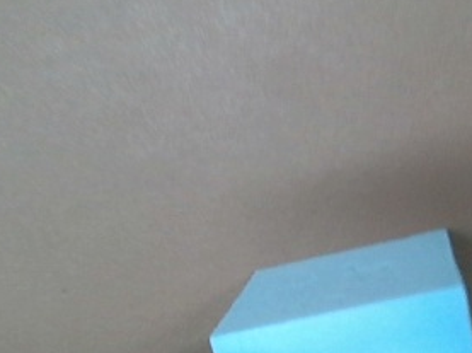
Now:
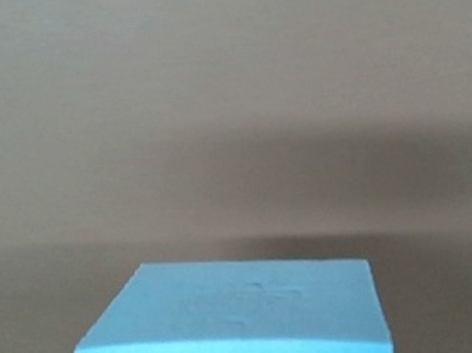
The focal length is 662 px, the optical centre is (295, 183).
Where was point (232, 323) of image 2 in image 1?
moved
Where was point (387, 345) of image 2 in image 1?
moved
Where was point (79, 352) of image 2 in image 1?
moved
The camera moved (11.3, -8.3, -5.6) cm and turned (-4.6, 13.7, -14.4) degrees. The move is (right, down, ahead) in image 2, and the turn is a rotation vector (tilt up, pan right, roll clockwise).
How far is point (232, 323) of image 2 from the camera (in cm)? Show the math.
In image 1: it moved, so can't triangulate
Depth by eye ≈ 13.4 cm
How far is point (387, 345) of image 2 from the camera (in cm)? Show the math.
In image 1: it moved, so can't triangulate
Depth by eye ≈ 12.5 cm
